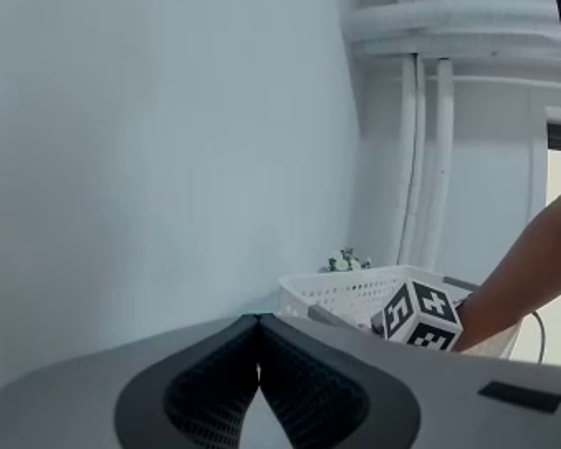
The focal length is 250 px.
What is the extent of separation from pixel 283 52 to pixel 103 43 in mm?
595

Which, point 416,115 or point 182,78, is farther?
point 416,115

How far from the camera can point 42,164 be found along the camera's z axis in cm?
25.9

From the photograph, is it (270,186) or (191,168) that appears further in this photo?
(270,186)

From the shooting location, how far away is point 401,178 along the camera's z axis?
1.319m

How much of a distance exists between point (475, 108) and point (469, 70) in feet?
0.852

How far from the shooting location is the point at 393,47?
115.4 centimetres

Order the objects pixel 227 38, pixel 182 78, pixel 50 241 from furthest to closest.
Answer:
pixel 227 38 > pixel 182 78 > pixel 50 241

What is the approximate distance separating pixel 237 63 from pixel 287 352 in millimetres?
658

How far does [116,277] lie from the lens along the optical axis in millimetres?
400

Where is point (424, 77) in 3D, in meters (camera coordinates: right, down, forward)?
(0.869, -0.838, 1.225)

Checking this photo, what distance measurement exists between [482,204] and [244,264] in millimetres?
1496

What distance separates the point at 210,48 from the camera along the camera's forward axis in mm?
471

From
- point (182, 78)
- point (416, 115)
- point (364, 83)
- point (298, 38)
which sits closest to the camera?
point (182, 78)

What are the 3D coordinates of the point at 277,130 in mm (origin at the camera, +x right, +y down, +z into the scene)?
(-8, -300, 757)

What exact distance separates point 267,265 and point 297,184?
319 millimetres

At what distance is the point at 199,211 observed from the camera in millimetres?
547

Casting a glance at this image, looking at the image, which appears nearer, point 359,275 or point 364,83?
point 359,275

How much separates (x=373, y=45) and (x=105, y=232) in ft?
5.173

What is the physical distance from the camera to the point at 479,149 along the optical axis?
4.275 ft

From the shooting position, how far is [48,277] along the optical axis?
29.4 centimetres

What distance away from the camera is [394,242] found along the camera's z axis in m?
1.383

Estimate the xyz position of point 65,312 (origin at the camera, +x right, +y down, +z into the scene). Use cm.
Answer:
(-34.8, 15.7, 32.3)
